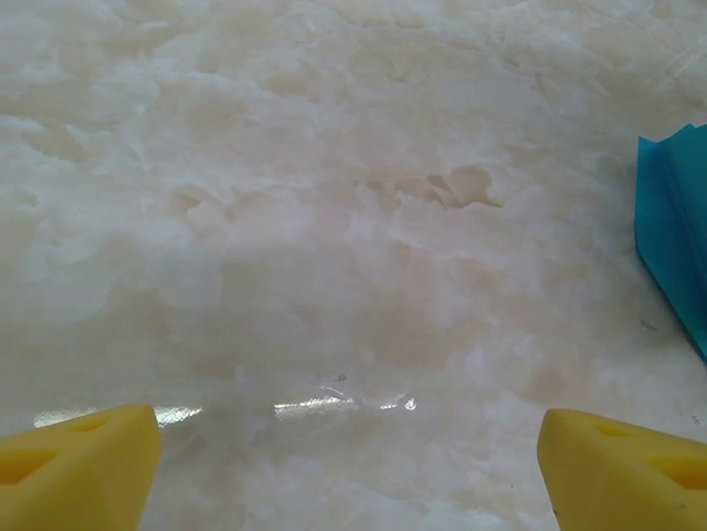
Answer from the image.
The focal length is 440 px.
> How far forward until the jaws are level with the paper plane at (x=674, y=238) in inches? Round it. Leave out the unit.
7
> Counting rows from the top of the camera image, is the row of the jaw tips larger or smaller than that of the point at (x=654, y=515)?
smaller
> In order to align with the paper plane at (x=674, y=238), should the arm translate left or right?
right
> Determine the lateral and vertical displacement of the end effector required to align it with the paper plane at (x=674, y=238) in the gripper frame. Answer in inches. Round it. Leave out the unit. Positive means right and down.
[8, 1]
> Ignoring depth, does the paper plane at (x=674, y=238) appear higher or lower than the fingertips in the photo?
higher
